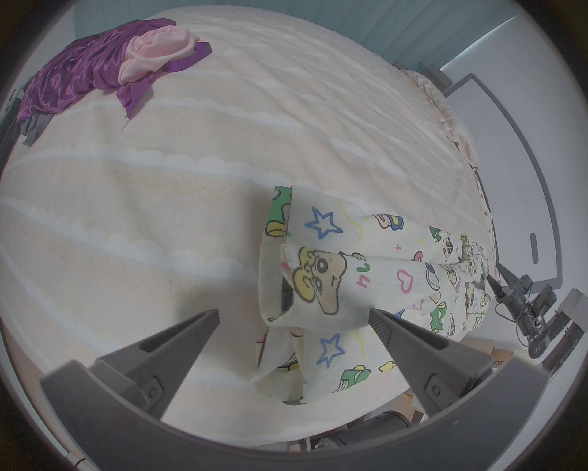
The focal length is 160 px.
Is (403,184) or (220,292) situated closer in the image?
(220,292)

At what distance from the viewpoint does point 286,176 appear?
0.439 ft

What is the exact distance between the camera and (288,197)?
11.2cm

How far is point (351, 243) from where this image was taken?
121 millimetres

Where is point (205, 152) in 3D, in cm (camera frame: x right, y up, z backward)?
(-7.4, 7.1, -11.5)

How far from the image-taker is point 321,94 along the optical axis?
184 millimetres

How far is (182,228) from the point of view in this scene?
9.9 centimetres

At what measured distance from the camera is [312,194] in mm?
120

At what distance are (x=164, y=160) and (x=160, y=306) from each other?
0.11 m

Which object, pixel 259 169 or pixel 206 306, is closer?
pixel 206 306

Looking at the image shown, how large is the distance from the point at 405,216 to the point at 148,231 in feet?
0.88

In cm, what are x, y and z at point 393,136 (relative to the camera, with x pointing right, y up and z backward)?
(18.0, 17.6, -22.4)

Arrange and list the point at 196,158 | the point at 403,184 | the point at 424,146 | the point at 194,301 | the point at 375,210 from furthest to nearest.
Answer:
the point at 424,146 > the point at 403,184 > the point at 375,210 > the point at 196,158 > the point at 194,301

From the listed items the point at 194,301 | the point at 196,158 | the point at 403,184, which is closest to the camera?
the point at 194,301

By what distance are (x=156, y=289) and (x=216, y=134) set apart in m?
0.14

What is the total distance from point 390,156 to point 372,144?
38mm

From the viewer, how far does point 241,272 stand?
10.6 centimetres

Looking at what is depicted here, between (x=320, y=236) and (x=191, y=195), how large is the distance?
10.0 cm

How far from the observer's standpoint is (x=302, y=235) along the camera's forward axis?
0.342 ft

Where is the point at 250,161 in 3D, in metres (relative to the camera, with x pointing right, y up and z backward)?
(-0.036, 0.063, -0.126)

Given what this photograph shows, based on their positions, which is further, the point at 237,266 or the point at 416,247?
the point at 416,247

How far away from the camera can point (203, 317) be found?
73mm

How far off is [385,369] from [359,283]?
11.6cm
